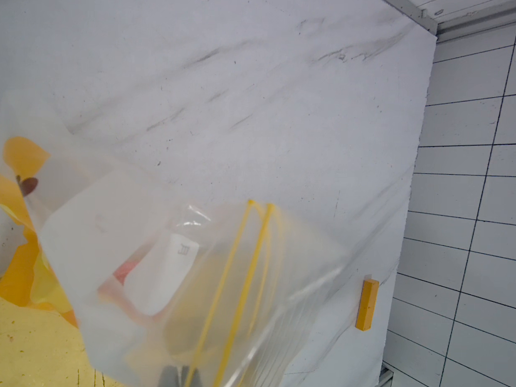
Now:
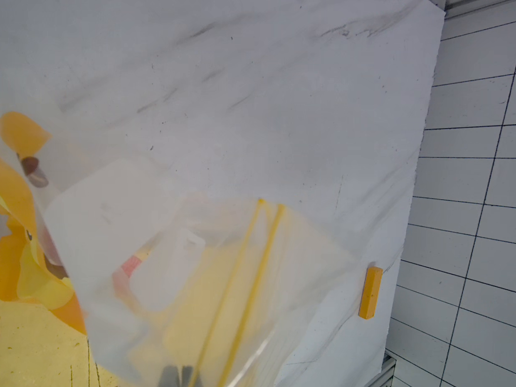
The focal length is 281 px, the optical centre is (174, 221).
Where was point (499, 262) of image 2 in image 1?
[493, 277]
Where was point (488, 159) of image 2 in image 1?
[480, 177]
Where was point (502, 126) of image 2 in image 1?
[493, 145]
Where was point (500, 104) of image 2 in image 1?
[490, 125]
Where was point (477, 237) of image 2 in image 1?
[471, 251]
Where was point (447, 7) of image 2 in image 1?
[439, 32]
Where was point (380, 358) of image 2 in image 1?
[377, 370]
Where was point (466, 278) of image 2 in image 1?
[460, 292]
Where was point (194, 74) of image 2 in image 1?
[200, 95]
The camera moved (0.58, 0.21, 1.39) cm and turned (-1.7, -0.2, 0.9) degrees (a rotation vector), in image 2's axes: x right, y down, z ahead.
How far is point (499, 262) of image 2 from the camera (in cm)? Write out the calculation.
In image 1: (493, 277)
Lens distortion: small
Without the rotation = (493, 277) rotated by (1.7, 0.2, -0.9) degrees = (494, 264)
Parallax in x = 494 - 499 = -5 px, too small to triangulate
Depth ≈ 51.4 cm
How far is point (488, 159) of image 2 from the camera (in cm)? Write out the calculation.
In image 1: (480, 177)
Lens distortion: small
Without the rotation = (480, 177) rotated by (1.7, 0.2, -0.9) degrees = (483, 163)
Parallax in x = 483 - 488 = -5 px, too small to triangulate
Depth ≈ 51.5 cm
